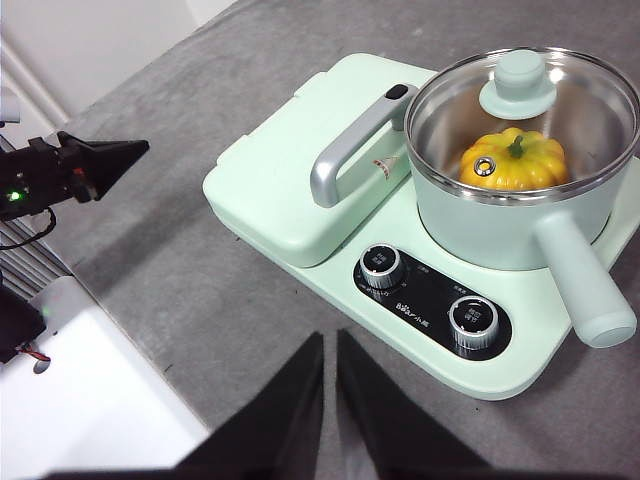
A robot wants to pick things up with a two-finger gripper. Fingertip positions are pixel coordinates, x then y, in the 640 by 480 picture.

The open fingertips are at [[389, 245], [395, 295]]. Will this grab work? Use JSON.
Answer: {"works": false, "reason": "blocked"}

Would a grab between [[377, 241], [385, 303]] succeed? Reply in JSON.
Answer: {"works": true}

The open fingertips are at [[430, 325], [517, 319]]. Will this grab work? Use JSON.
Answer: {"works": true}

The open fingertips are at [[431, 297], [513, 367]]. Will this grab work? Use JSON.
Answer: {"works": true}

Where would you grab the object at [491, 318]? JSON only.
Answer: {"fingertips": [[435, 325], [515, 329]]}

